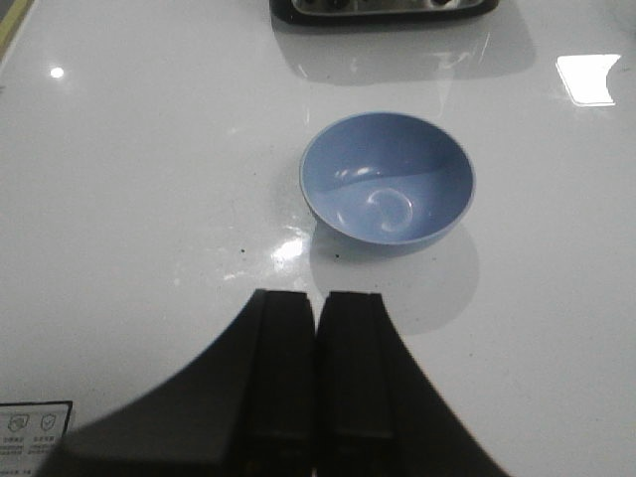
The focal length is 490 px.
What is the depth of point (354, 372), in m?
0.09
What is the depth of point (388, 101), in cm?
49.9
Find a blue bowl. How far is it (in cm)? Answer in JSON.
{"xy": [388, 179], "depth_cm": 43.5}
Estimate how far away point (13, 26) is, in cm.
58.7
